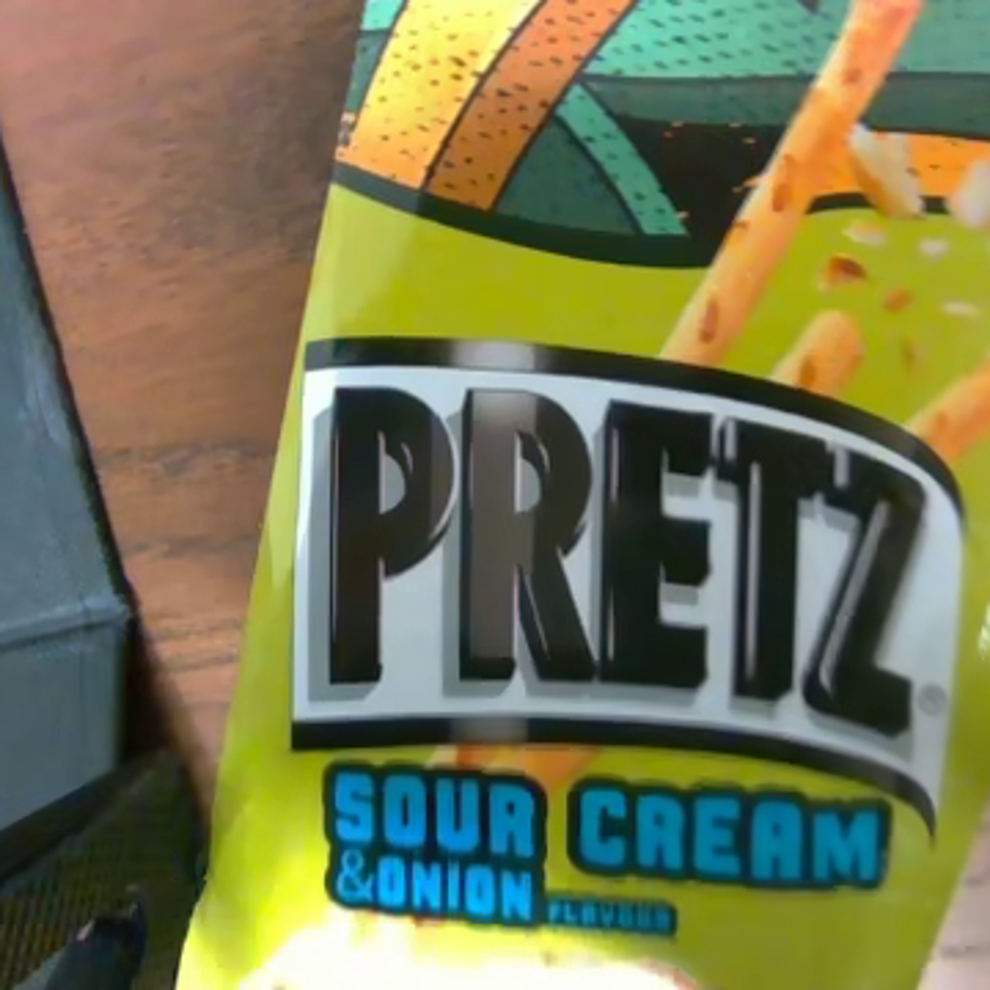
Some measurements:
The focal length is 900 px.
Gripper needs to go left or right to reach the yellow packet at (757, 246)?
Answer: From what I can see, right.
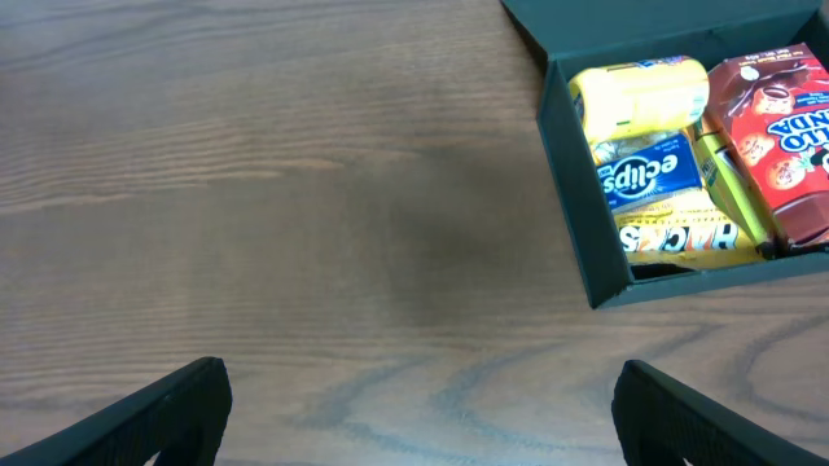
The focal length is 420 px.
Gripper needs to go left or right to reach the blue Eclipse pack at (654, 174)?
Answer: From what I can see, right.
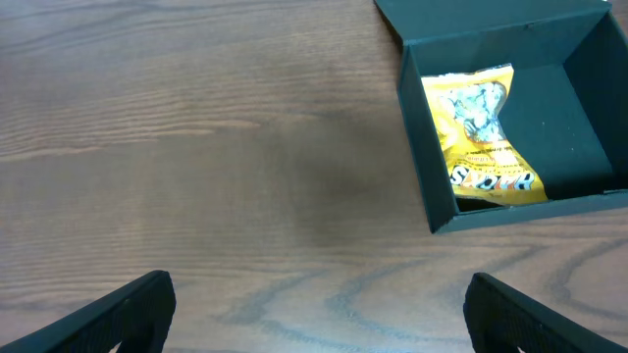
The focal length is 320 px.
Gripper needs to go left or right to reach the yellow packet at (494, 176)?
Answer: From what I can see, right.
